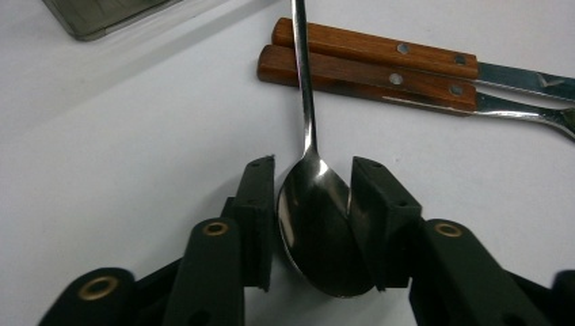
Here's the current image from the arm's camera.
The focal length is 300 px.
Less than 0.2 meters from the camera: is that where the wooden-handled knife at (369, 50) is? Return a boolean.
true
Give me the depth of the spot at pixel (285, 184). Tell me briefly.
Approximately 0.096 meters.
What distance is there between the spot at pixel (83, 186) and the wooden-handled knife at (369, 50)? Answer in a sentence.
They're about 0.135 meters apart.
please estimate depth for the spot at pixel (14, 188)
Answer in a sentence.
The camera is 0.111 meters from the spot at pixel (14, 188).
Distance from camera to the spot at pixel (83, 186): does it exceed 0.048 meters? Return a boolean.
true
